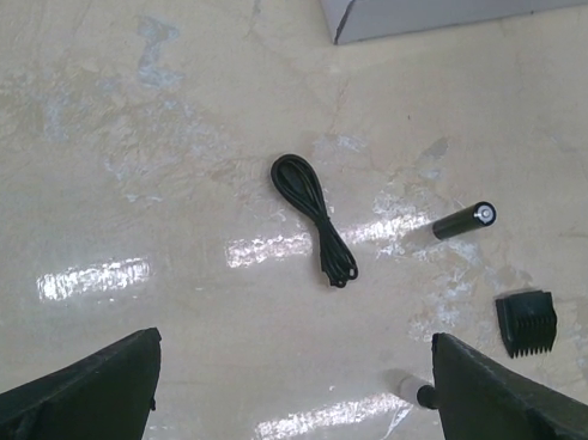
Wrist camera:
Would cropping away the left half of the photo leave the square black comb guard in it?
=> yes
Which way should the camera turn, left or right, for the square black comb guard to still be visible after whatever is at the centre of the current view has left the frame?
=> right
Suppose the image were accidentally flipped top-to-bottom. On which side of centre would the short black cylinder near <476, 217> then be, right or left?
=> right
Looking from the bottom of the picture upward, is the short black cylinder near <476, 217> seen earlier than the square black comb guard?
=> no
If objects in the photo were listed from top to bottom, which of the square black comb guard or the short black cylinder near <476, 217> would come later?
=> the square black comb guard
